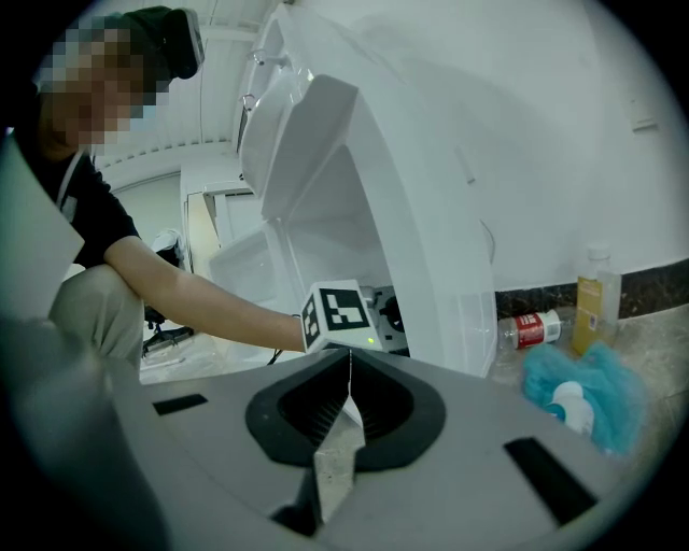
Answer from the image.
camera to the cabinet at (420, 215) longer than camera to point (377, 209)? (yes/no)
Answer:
no
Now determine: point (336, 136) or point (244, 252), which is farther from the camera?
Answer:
point (244, 252)
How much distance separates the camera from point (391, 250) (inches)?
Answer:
~4.9 inches
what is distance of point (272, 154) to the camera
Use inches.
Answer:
~6.4 inches
